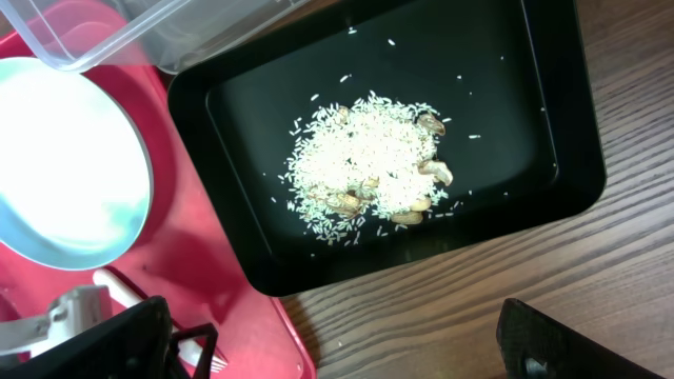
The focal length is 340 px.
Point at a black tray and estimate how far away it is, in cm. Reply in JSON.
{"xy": [530, 168], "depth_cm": 26.5}
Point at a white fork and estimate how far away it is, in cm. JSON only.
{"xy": [122, 294], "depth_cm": 33.1}
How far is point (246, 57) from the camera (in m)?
0.252
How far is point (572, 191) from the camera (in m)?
0.254
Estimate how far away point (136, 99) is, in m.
0.283
